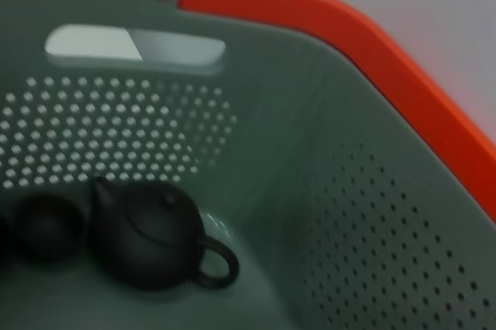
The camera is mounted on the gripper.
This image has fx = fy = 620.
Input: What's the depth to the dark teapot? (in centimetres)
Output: about 38.7cm
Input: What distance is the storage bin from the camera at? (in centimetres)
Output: about 40.2cm
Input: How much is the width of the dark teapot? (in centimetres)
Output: about 8.4cm
